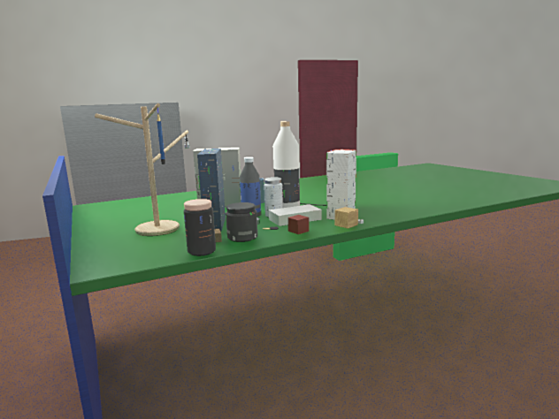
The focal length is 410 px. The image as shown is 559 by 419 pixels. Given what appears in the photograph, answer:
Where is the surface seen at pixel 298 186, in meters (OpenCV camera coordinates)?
(0.065, -0.081, 1.411)

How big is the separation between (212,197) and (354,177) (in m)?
0.457

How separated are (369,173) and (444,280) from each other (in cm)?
77.3

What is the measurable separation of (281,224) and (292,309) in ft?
2.968

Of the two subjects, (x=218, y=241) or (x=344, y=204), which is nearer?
(x=218, y=241)

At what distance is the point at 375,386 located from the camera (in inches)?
58.10

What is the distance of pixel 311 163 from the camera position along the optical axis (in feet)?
9.646

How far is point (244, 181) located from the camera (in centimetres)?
135.9

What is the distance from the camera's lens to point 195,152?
1484mm

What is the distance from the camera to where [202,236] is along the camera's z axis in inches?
40.00

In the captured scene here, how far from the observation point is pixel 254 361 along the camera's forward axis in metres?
1.642

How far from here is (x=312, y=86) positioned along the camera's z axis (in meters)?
2.818

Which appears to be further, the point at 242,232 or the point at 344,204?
the point at 344,204

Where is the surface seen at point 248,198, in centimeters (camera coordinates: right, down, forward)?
(-10.6, -3.8, 137.0)

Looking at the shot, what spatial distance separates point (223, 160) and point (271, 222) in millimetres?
331

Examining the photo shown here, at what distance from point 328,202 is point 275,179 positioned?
0.187 m

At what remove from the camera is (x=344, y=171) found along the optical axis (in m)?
1.270

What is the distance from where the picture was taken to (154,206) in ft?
4.091

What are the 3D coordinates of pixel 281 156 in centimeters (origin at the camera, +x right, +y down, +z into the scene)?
(0.7, -17.9, 136.5)

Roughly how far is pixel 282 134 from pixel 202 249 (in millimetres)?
532
